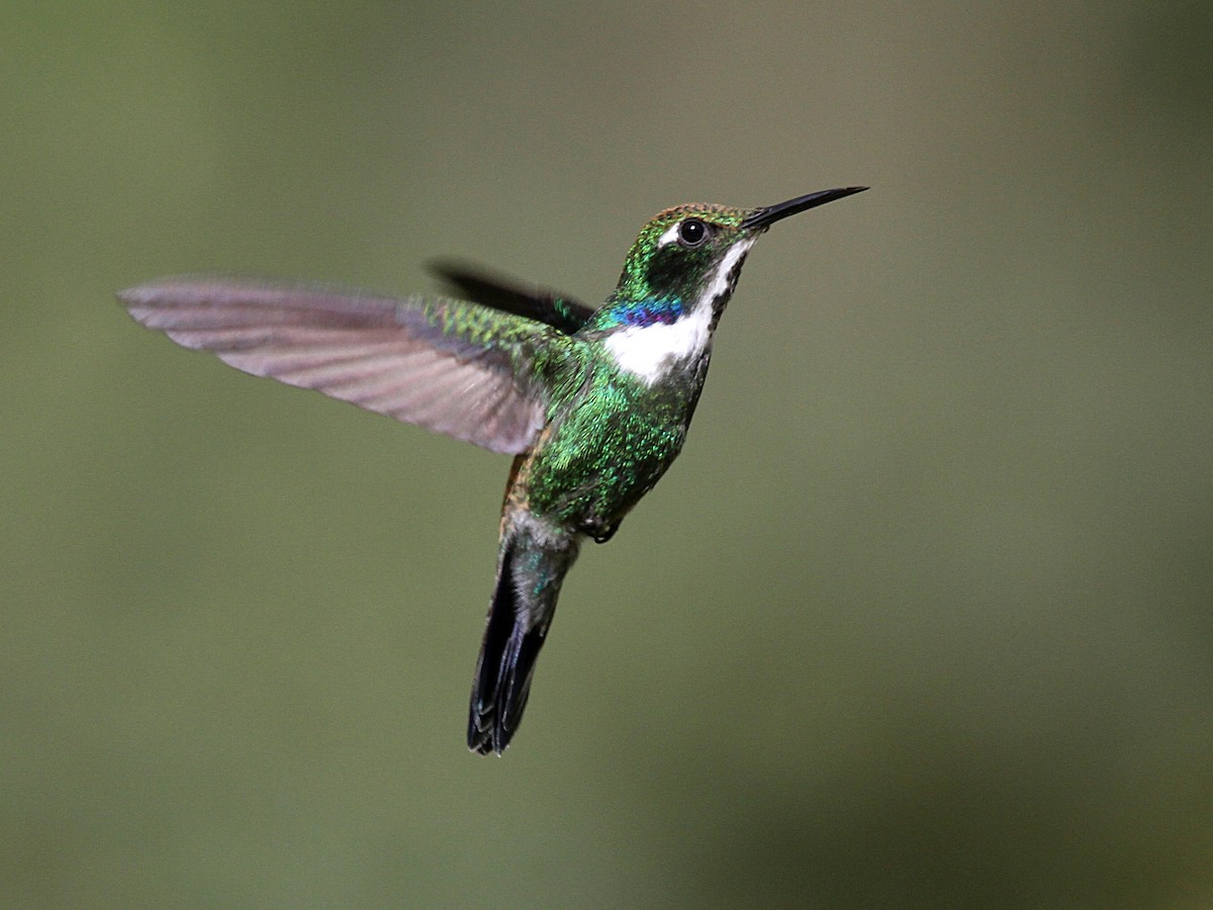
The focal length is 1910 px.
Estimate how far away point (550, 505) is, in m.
0.26
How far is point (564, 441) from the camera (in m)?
0.25
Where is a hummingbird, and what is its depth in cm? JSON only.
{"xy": [505, 393], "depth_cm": 24.8}
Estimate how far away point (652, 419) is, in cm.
24.3
